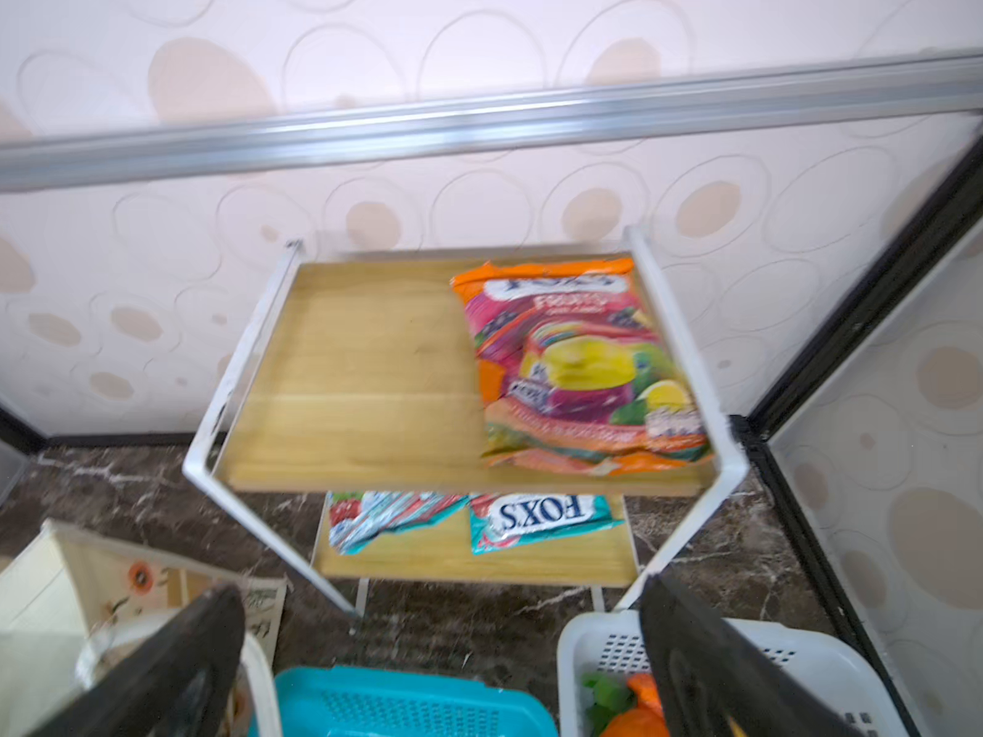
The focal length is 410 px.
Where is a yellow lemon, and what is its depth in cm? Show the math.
Pixel: (663, 393)
Edge pixels: (640, 395), (689, 394)
Size in the image = √((689 - 640)² + (395 - 394)²) = 49 px
Actual size ≈ 2.8 cm
Depth = focal length · actual size / size in the image = 410 · 2.8 / 49 = 23.4 cm
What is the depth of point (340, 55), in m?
0.316
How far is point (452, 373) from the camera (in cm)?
28.4
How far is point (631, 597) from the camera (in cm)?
36.7
